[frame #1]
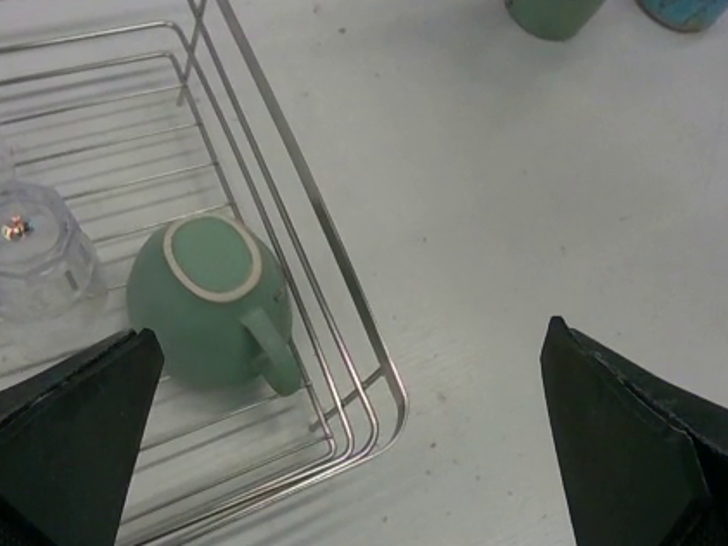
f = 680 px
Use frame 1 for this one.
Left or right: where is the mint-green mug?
left
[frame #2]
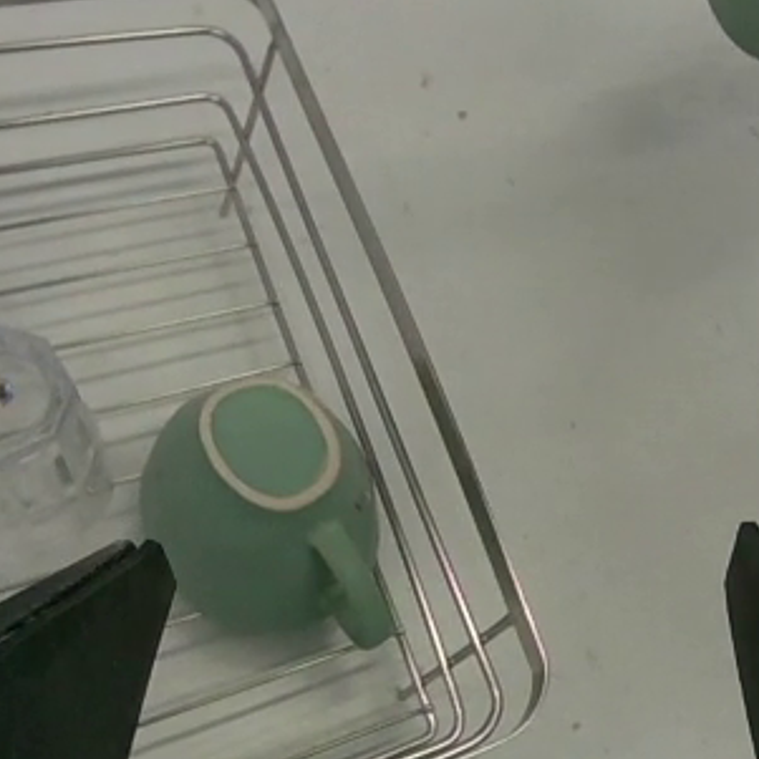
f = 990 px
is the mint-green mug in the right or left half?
left
